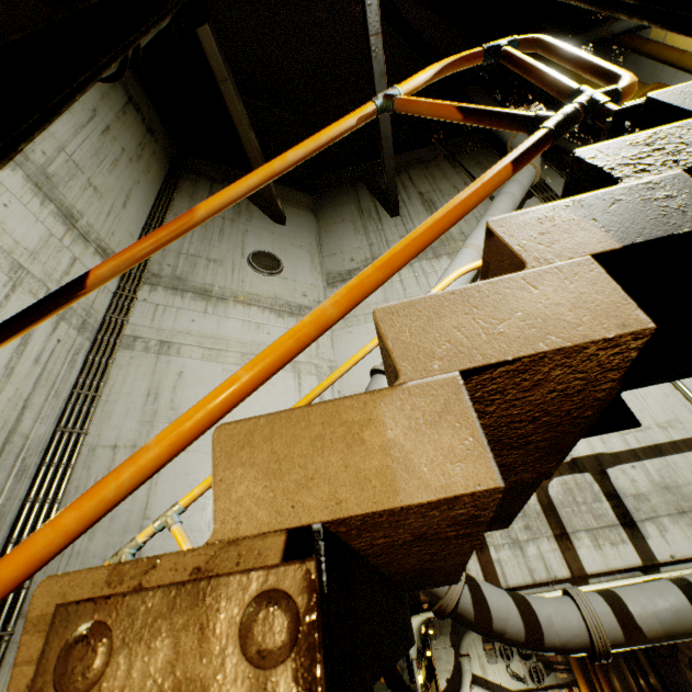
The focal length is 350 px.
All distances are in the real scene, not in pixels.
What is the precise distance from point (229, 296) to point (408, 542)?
6857mm

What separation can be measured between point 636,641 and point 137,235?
9495 mm

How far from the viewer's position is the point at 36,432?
4179 millimetres

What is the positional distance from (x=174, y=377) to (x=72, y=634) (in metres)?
5.44

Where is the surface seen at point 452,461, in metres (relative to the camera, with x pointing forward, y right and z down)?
(0.63, 0.19, 0.21)

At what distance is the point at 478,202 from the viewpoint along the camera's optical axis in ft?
4.20

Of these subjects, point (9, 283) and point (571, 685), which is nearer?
point (9, 283)

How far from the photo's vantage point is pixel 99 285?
151 cm

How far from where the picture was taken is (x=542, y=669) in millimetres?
16024

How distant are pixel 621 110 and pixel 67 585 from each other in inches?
83.0

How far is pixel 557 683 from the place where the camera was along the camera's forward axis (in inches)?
633

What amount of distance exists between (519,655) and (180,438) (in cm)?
2293

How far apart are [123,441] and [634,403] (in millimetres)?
7461

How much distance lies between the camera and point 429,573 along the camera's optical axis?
1451 millimetres

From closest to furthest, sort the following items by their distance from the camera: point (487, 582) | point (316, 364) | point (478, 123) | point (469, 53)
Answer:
point (478, 123), point (469, 53), point (487, 582), point (316, 364)

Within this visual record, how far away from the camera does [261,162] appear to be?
8208mm

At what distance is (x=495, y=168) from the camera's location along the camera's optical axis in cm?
133

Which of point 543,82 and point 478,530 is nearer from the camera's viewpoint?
point 478,530

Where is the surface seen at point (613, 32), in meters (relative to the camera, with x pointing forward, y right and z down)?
(7.83, 5.98, -7.01)

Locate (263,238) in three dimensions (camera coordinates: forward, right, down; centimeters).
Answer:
(878, -206, -269)

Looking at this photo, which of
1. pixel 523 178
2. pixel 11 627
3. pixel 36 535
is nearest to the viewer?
pixel 36 535

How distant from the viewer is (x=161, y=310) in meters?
6.21

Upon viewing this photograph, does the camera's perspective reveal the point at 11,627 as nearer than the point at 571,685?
Yes
